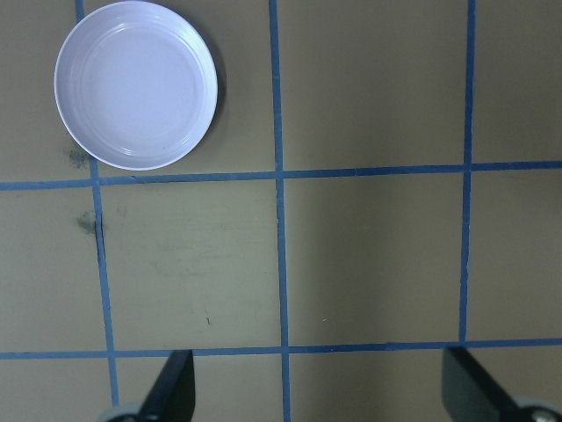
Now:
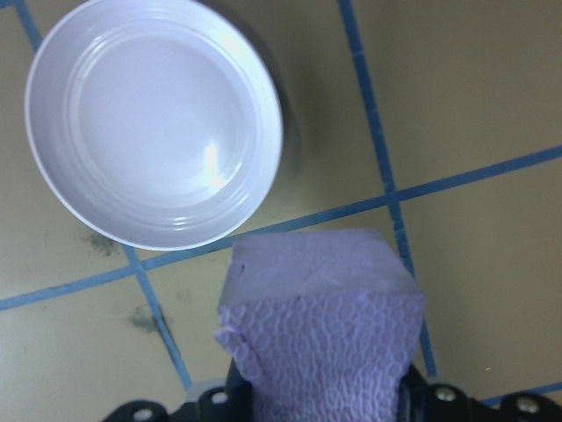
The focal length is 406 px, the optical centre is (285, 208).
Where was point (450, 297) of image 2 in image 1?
[306, 257]
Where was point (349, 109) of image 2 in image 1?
[263, 110]
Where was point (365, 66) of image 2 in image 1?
[278, 86]
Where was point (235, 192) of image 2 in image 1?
[177, 143]
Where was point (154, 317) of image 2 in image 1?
[96, 222]
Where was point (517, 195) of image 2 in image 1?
[360, 194]
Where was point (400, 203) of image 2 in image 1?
[284, 179]
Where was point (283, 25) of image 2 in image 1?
[233, 49]
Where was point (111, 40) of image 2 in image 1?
[126, 28]
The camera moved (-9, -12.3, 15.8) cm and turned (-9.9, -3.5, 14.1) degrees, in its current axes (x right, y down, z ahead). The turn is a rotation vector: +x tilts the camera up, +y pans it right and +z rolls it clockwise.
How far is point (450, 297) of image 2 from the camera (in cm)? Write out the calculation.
In image 1: (306, 257)
Lens distortion: small
With the camera's turn undone = (306, 257) rotated by (9.9, 3.5, -14.1) degrees = (333, 178)
Shift in y = 178 − 297 = -119 px
Pixels from centre = 178 − 208 = -30 px
Depth = (focal length × move down − pixels from centre × move ahead) ÷ shift = (406 × (-12.3) − (-30) × 15.8) ÷ (-119) = (-4993.8 − (-474)) ÷ (-119) = -4519.8 ÷ (-119) = 38.0 cm
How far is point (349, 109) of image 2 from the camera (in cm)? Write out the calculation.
In image 1: (263, 110)
Lens distortion: small
With the camera's turn undone = (263, 110) rotated by (9.9, 3.5, -14.1) degrees = (254, 39)
Shift in x = 254 − 349 = -95 px
Pixels from centre = 254 − 285 = -31 px
Depth = (focal length × move right − pixels from centre × move ahead) ÷ shift = (406 × (-9) − (-31) × 15.8) ÷ (-95) = (-3654 − (-489.8)) ÷ (-95) = -3164.2 ÷ (-95) = 33.3 cm
